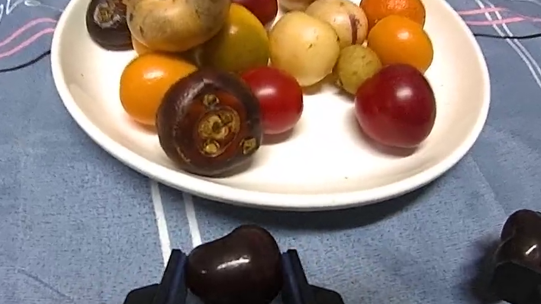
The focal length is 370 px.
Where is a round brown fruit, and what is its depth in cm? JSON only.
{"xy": [210, 115], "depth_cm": 13.4}
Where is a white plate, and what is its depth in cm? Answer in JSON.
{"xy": [325, 166], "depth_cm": 16.3}
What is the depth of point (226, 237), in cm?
11.5
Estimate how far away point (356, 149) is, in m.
0.169
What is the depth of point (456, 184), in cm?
16.1
